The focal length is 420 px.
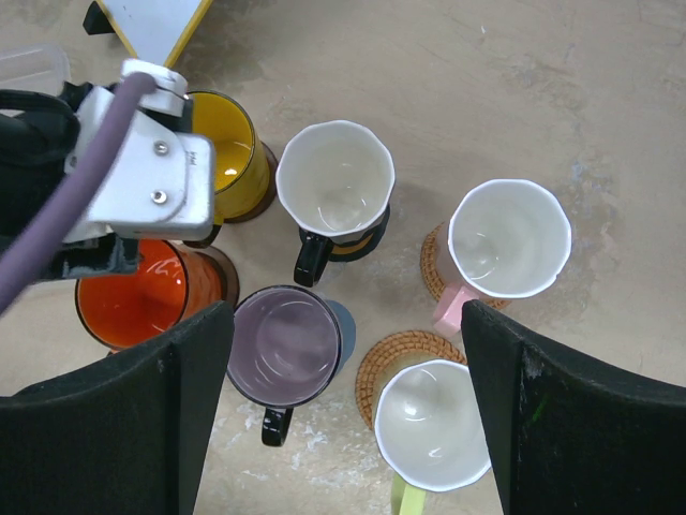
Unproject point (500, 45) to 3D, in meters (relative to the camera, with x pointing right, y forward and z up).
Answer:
(0.153, 0.426, 0.222)

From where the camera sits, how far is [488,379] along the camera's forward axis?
0.121m

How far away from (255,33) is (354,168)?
0.683 ft

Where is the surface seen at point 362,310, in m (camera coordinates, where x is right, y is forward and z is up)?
(0.012, 0.399, -0.045)

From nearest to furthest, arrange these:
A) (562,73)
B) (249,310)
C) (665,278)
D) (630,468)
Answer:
(630,468), (249,310), (665,278), (562,73)

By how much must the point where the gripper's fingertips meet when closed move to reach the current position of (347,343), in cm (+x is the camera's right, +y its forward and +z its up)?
(-0.1, 24.4, -5.9)

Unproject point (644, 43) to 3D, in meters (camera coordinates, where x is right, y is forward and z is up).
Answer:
(0.299, 0.422, 0.223)

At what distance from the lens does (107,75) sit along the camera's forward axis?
1.418 ft

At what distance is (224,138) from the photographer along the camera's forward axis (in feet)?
1.305

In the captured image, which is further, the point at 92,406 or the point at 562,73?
the point at 562,73

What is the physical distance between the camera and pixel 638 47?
1.383ft

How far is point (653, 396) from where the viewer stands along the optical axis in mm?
64

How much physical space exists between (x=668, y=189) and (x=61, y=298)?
601mm

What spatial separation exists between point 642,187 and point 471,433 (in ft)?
0.976

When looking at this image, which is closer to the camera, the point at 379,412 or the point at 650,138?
the point at 379,412

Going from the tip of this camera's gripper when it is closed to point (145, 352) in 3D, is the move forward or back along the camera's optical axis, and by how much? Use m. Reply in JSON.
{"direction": "back", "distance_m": 0.053}

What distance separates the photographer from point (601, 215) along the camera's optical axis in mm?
403

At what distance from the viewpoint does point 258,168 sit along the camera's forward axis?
0.349 m

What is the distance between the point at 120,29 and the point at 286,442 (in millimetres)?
429

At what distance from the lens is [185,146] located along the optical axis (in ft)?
0.544

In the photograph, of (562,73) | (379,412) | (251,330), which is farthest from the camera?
(562,73)

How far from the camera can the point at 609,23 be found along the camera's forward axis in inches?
16.75

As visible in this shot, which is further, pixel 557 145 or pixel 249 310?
pixel 557 145

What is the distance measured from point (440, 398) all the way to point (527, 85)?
1.043 feet

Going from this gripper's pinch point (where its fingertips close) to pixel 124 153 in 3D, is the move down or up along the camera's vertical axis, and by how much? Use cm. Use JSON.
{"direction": "up", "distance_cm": 5.7}

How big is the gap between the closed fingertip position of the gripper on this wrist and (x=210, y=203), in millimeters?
72

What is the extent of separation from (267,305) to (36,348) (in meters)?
0.251
